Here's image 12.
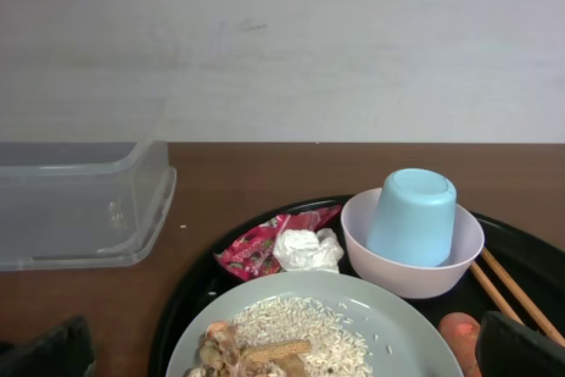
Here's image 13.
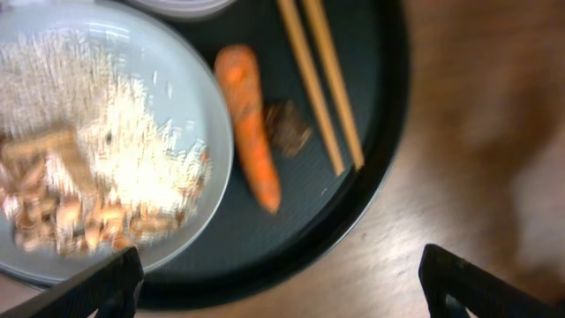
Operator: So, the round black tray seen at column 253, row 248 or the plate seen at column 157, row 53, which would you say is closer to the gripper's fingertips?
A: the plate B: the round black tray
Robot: B
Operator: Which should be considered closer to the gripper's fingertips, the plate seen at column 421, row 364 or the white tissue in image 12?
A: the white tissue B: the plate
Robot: B
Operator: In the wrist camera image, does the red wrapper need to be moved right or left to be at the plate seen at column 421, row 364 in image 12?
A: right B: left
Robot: A
